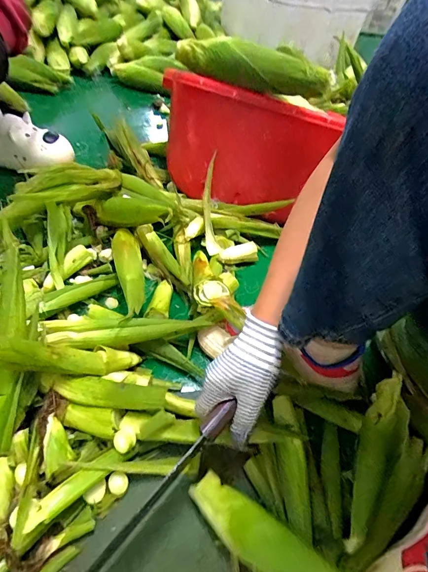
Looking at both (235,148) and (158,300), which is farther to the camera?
(235,148)

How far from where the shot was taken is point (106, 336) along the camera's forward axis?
460mm

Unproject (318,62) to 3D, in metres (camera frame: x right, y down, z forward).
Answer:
(0.464, -0.989, 1.478)

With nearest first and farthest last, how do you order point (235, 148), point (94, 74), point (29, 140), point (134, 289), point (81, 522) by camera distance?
1. point (81, 522)
2. point (134, 289)
3. point (235, 148)
4. point (29, 140)
5. point (94, 74)

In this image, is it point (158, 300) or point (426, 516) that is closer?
point (426, 516)

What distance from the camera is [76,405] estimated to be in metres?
0.414

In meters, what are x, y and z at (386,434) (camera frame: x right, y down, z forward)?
(0.213, 0.183, 0.411)

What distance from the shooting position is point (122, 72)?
1.200 metres

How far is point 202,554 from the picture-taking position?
13.81 inches

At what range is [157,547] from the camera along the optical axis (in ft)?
1.159

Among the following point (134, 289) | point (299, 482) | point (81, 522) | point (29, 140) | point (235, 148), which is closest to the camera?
point (81, 522)

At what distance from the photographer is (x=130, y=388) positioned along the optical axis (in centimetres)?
40.5

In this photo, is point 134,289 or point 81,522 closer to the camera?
point 81,522

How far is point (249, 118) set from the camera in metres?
0.633

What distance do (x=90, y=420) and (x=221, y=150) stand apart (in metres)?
0.535

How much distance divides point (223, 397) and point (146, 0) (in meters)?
1.988

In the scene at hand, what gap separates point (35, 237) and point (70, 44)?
39.41 inches

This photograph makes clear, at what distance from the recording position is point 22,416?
39.8 cm

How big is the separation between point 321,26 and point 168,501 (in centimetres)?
181.3

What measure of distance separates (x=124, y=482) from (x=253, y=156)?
59.4 centimetres

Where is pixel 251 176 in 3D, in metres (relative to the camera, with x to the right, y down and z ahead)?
(0.077, -0.227, 0.693)

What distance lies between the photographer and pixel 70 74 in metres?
1.140

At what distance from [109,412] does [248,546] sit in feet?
0.662
